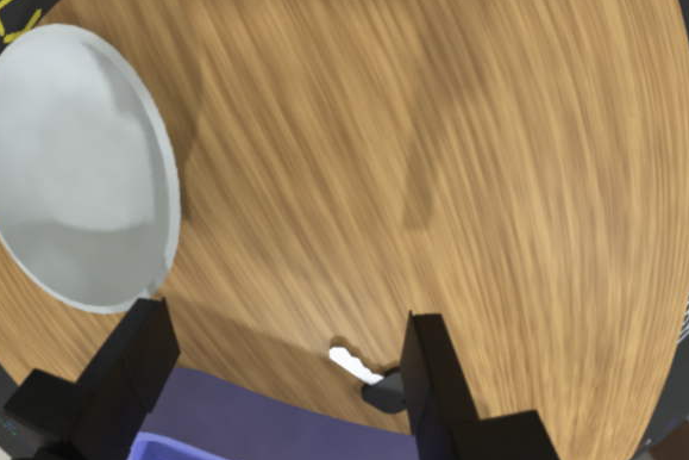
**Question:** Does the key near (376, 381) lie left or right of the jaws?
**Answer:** right

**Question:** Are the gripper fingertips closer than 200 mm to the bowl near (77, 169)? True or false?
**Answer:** True

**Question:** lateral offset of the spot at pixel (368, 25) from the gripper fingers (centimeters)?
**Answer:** right by 2.3

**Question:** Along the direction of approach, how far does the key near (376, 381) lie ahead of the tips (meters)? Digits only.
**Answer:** 0.023

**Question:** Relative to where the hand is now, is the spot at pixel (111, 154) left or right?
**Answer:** left

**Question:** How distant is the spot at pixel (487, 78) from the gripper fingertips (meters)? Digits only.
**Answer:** 0.094

